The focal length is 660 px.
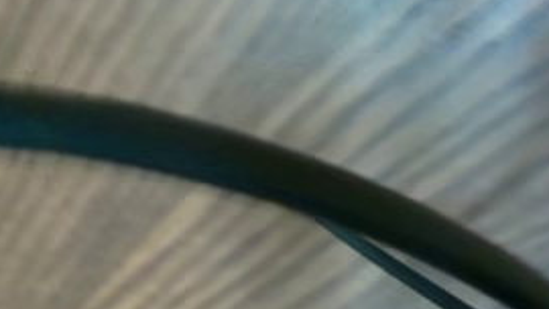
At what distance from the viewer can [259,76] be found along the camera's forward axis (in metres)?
0.18

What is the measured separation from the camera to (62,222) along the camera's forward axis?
0.701ft

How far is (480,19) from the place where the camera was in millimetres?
159

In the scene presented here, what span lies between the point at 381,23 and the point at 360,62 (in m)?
0.01

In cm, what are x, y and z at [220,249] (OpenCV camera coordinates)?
(-1.6, 2.8, 19.4)

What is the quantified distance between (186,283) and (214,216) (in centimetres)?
2.5

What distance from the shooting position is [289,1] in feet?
0.57

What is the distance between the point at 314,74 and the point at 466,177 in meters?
0.04

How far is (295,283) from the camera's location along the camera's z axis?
0.19m

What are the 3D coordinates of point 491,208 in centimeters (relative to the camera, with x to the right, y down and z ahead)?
(5.1, 1.3, 16.6)

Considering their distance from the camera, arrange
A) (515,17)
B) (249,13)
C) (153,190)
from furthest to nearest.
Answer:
(153,190) > (249,13) > (515,17)

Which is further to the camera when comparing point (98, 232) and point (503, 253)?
point (98, 232)

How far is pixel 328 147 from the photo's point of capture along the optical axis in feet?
0.58

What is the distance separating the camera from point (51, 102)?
0.21 meters

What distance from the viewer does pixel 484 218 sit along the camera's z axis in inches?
6.57

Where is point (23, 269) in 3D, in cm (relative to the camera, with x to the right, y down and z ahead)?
(-8.9, 4.1, 22.4)

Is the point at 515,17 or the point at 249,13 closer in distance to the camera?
the point at 515,17

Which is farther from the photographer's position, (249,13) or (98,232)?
(98,232)

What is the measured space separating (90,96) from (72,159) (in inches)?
0.88

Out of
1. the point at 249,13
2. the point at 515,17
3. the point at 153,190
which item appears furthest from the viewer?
the point at 153,190

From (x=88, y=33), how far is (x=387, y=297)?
0.12 m

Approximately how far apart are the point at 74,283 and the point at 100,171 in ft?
0.14

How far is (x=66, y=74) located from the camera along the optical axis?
0.663ft
